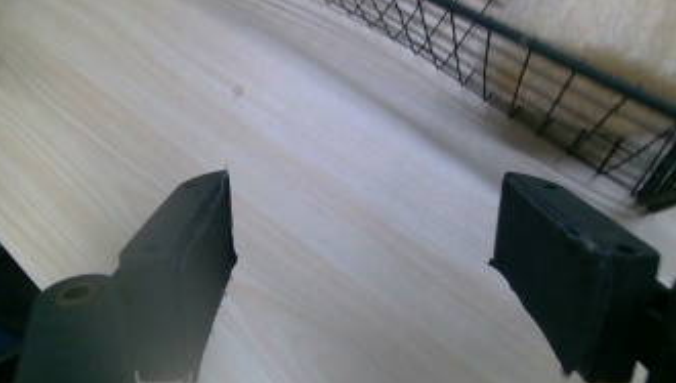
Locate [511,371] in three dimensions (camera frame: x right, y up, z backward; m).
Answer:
(0.065, -0.067, -0.171)

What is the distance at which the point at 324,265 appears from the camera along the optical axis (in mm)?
199

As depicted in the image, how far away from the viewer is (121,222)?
23.5 cm

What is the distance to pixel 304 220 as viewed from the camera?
20.5 centimetres

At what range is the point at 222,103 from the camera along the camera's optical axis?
0.230 metres

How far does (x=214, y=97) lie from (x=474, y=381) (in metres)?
0.180

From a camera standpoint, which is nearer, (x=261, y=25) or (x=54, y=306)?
(x=54, y=306)

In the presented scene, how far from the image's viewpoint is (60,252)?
0.799 ft

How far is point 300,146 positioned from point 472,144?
0.257ft

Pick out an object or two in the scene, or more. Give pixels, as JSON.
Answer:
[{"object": "mesh", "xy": [463, 41]}]

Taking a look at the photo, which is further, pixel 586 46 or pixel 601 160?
pixel 601 160

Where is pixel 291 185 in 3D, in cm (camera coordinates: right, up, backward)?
(-2.2, 0.3, -21.0)

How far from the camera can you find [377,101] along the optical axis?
8.08 inches

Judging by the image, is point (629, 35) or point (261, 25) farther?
point (261, 25)

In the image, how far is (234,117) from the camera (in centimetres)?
22.6

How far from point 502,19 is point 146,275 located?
0.444 feet

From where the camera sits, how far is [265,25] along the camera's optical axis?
23.1cm

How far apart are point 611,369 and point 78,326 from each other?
0.266ft
